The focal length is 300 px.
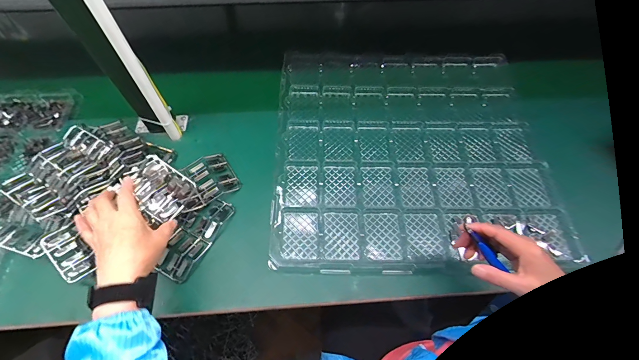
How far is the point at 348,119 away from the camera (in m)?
0.634

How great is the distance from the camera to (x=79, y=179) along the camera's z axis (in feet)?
1.656

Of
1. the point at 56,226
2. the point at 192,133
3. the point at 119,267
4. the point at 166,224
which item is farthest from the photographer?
the point at 192,133

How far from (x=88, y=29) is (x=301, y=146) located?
0.366 metres

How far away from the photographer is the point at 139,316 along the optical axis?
0.333 meters

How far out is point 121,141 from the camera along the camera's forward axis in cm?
54.2

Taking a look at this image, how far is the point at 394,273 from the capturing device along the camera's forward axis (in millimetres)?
485

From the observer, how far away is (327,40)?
1247 millimetres

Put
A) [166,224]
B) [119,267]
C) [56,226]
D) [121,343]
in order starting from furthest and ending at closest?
[56,226], [166,224], [119,267], [121,343]

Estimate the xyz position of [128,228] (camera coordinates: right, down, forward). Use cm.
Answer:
(-23.8, 6.1, 37.7)

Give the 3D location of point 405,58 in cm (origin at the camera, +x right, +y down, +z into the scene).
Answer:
(20.7, -29.2, 72.5)

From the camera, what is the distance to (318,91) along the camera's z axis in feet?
2.173

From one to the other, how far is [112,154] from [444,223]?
1.950ft

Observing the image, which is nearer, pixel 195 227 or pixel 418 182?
pixel 195 227

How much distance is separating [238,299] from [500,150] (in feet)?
1.849

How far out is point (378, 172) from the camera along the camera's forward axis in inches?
22.65

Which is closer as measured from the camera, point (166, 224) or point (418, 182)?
point (166, 224)

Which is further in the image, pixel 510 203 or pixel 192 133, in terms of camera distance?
pixel 192 133

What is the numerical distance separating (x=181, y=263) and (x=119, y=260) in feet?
0.451

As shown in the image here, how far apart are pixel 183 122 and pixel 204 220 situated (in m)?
0.236

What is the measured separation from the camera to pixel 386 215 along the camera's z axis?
1.754ft

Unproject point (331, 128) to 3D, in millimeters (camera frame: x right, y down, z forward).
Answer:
(25, -108, 627)

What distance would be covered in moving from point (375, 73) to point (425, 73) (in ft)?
0.386
